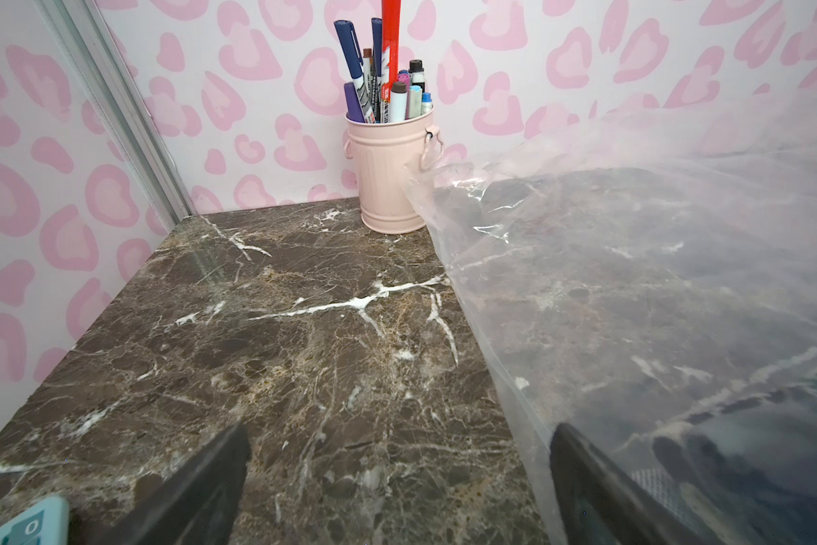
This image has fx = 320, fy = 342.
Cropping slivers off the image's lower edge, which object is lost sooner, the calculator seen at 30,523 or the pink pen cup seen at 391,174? the calculator
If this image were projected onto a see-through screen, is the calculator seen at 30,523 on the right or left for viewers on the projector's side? left
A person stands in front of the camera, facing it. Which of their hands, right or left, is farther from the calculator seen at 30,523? left
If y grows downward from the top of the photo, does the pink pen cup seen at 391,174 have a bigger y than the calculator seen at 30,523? no
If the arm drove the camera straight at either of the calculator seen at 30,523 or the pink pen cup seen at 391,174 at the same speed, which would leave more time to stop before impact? the pink pen cup
